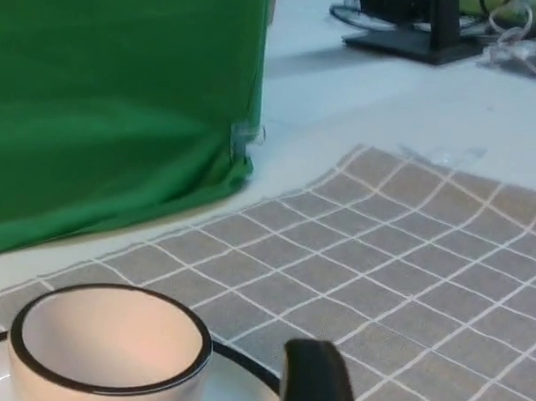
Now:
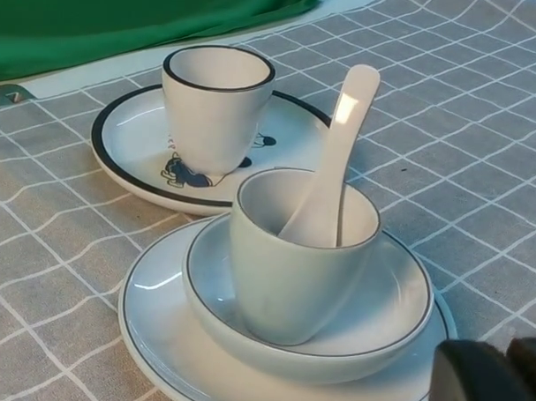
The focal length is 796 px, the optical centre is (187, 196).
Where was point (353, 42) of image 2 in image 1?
[298, 242]
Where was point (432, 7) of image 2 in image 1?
[388, 192]
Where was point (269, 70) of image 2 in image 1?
[200, 338]
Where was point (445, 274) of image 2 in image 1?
out of view
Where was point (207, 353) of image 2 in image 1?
out of view
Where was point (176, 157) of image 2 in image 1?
out of view
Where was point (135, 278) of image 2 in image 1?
out of view
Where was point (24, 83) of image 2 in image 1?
out of view
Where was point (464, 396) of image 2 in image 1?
on the gripper
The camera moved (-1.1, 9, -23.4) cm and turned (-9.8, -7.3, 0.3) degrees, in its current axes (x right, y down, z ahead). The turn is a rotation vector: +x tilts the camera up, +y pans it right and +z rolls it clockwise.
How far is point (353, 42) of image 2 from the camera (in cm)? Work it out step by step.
Match in image 1: (298, 242)
Lens distortion: small
Corrected for the turn = (298, 242) rotated by (9.8, 7.3, -0.3) degrees = (405, 104)
Shift in y = 104 − 42 = 62 px
Pixels from centre = 104 − 196 = -92 px
Depth = (focal length × move down − pixels from centre × move ahead) / shift = (796 × 9 − (-92) × (-23.4)) / 62 = (7164 − 2152.8) / 62 = 5011.2 / 62 = 80.8 cm
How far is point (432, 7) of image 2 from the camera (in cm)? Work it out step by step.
Match in image 1: (388, 192)
Lens distortion: small
Corrected for the turn = (388, 192) rotated by (9.8, 7.3, -0.3) degrees = (504, 50)
Shift in x = 504 − 432 = 72 px
Pixels from centre = 504 − 187 = 317 px
Depth = (focal length × move right − pixels from centre × move ahead) / shift = (796 × (-1.1) − 317 × (-23.4)) / 72 = (-875.6 − (-7417.8)) / 72 = 6542.2 / 72 = 90.9 cm
